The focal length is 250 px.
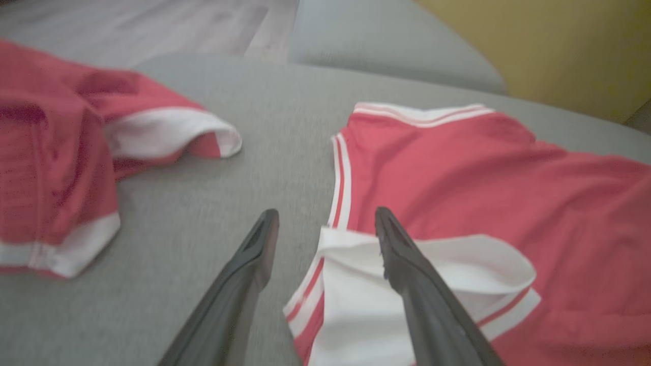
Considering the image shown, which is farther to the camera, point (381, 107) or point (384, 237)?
point (381, 107)

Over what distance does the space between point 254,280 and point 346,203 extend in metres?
0.128

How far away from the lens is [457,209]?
0.681 ft

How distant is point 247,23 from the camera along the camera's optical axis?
1607 mm

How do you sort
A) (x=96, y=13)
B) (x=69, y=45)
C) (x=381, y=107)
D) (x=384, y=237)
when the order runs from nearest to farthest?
(x=384, y=237)
(x=381, y=107)
(x=69, y=45)
(x=96, y=13)

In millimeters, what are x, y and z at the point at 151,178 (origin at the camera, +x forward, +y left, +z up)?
(195, 139, 12)

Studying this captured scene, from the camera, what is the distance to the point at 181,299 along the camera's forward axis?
0.147 m

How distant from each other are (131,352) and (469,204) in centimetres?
25.3

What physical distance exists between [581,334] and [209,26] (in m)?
1.929

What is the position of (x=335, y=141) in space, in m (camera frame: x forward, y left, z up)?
(0.237, -0.010, 0.051)

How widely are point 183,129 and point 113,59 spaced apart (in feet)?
4.313

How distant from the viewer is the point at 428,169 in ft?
0.715

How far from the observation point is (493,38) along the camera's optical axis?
725 mm

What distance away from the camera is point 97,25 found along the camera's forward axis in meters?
1.268

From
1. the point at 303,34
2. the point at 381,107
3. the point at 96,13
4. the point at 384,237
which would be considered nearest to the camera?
the point at 384,237

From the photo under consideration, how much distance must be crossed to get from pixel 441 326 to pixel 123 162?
237mm

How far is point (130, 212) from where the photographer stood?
0.572 feet

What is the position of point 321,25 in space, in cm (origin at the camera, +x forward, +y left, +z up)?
(62.0, 1.1, 42.9)

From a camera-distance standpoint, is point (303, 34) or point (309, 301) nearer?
point (309, 301)

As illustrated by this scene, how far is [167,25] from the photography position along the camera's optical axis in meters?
1.389

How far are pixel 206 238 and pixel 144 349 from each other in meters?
0.070

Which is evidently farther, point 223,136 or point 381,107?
point 381,107

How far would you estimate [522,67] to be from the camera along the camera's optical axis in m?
0.625
